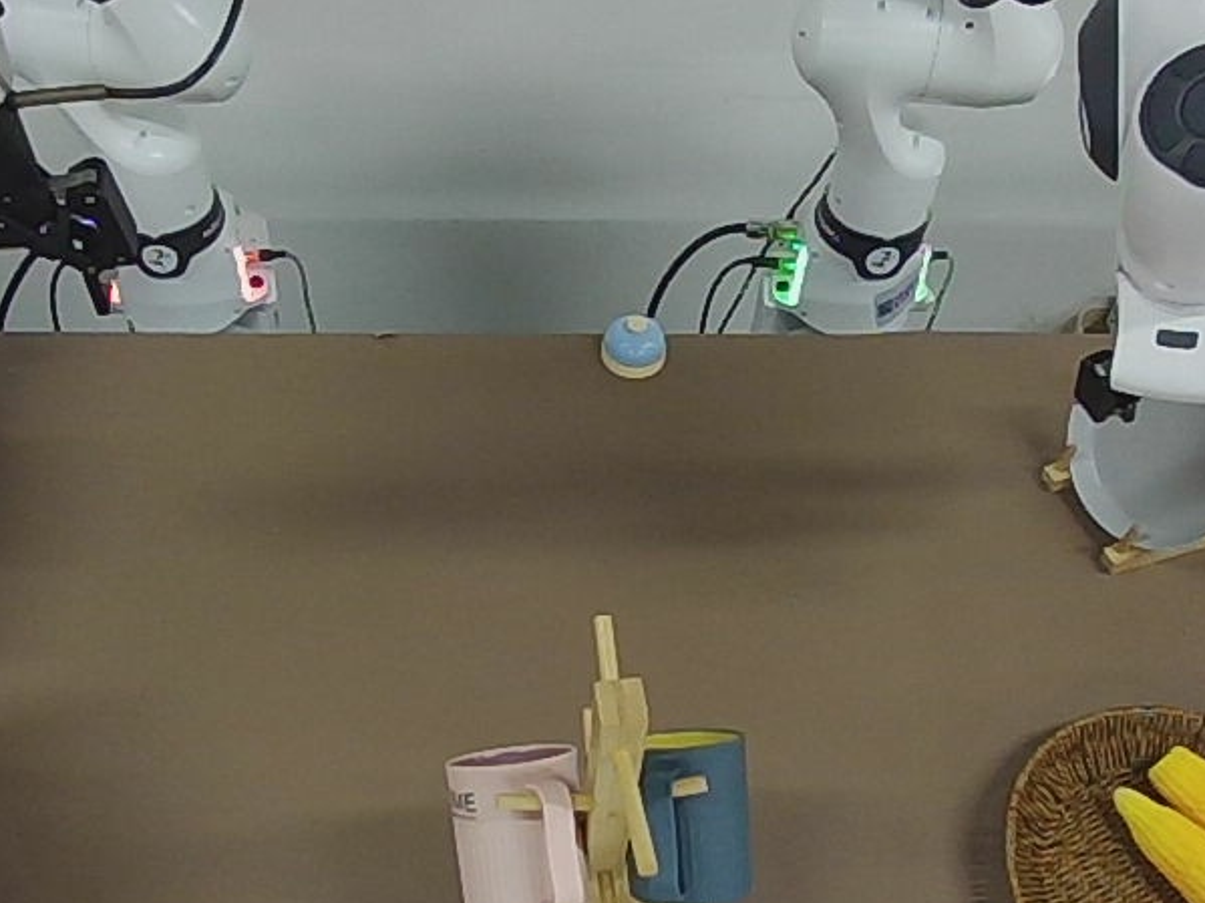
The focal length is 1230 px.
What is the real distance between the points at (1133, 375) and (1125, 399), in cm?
14.4
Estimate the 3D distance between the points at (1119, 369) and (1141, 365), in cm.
1.2
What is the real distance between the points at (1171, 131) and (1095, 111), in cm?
7.9
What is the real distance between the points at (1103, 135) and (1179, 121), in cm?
7.6
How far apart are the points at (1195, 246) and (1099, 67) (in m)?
0.115
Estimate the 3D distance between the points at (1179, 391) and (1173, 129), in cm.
17.5
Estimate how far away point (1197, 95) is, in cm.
60.5
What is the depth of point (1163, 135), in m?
0.611
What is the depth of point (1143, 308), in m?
0.730
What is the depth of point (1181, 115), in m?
0.607
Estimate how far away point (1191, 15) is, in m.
0.636
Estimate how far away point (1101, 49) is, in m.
0.675
